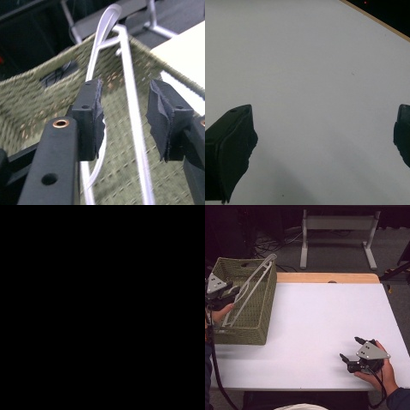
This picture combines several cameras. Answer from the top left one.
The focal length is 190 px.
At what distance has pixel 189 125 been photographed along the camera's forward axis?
0.264ft

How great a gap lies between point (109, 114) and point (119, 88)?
70 millimetres

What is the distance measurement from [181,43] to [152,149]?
32.7 cm

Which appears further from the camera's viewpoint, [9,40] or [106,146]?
[9,40]

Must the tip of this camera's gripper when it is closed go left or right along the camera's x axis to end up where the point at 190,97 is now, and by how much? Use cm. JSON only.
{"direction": "right", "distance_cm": 14.2}

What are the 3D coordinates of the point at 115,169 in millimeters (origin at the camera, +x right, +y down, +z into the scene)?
(20, 97, 268)

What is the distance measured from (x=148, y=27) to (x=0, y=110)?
1765 mm

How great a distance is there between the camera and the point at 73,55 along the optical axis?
0.345m

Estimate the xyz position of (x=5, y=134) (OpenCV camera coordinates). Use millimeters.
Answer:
(-165, 55, 325)

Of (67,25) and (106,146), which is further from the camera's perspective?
(67,25)

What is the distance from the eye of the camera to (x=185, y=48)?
44.2cm

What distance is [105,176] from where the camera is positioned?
0.266 m

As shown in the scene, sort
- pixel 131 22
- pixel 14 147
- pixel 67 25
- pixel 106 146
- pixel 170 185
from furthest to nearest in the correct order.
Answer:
pixel 131 22 > pixel 67 25 > pixel 14 147 > pixel 106 146 > pixel 170 185

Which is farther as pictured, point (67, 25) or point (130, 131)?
point (67, 25)

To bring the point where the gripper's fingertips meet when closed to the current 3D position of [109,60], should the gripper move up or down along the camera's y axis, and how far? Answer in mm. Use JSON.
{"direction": "up", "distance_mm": 88}

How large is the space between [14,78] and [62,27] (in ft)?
4.646

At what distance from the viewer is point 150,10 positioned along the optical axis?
165.6 centimetres

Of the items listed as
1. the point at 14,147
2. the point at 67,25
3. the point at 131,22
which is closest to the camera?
the point at 14,147

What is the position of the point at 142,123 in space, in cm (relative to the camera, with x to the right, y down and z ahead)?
(6.6, 3.5, 30.5)

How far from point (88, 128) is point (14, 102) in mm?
314

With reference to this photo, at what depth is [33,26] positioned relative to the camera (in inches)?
58.01

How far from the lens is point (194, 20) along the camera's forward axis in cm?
170.4

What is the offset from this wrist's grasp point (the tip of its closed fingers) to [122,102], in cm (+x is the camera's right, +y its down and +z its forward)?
(2.3, -0.3, 24.6)

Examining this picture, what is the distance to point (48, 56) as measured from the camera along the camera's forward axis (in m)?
1.650

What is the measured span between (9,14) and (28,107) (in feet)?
2.272

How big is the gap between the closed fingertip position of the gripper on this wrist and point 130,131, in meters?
0.203

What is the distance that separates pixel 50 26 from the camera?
1.597m
